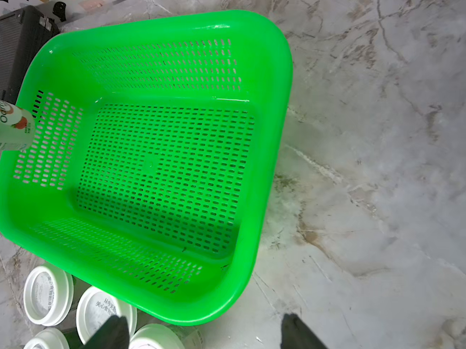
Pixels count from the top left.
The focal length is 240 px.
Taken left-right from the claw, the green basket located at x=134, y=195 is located 10.5 centimeters to the left.
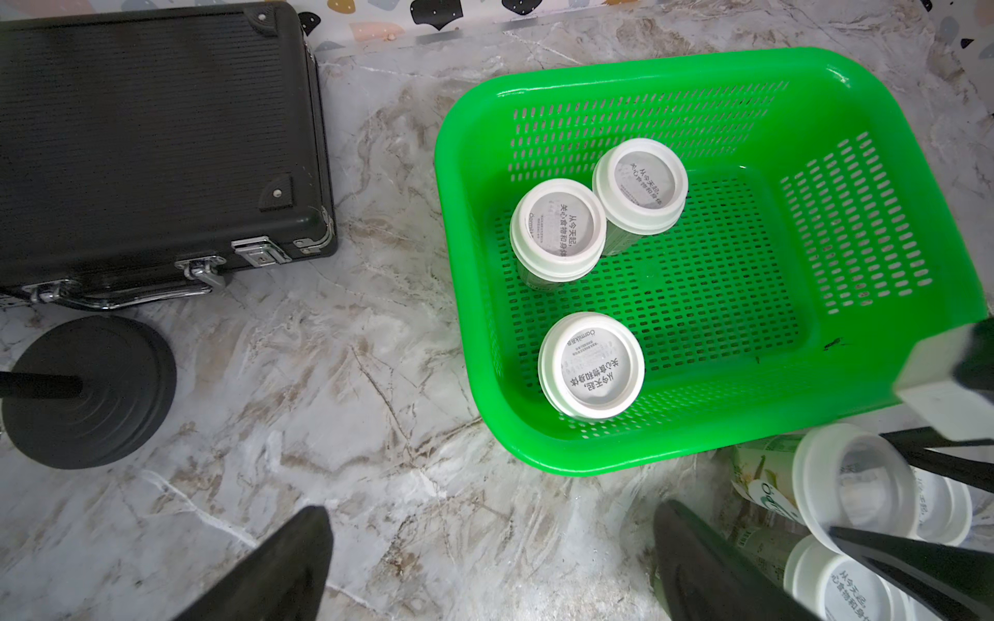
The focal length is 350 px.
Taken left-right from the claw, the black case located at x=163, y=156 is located 24.7 centimeters to the left.
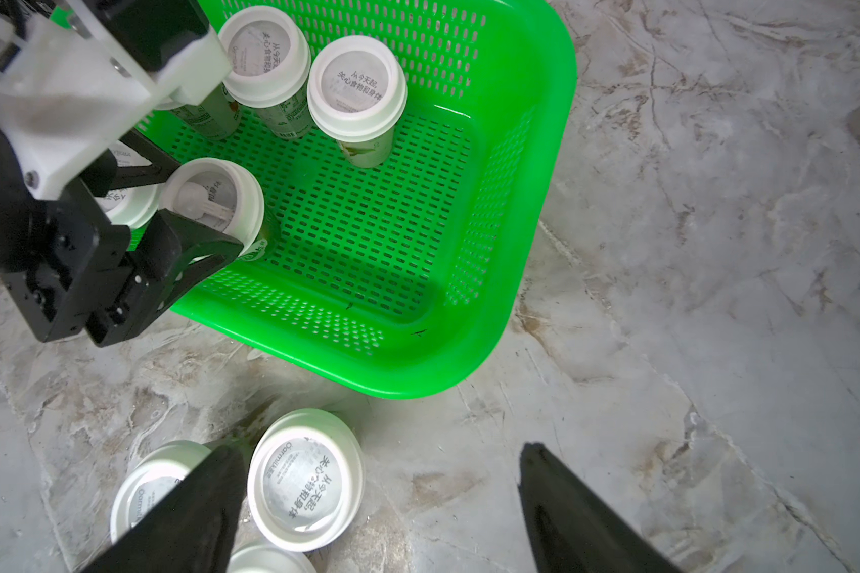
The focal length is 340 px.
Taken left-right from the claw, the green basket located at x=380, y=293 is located 0.3 centimeters to the left.
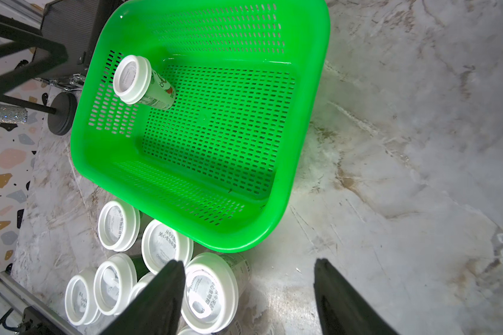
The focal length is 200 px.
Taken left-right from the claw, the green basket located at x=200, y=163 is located 8.2 centimeters to the left.
